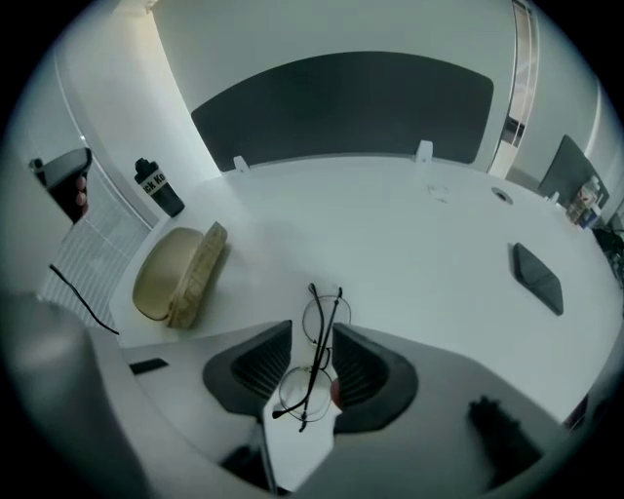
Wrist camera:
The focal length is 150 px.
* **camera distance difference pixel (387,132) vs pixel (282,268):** 0.085 m
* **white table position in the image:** (410,244)
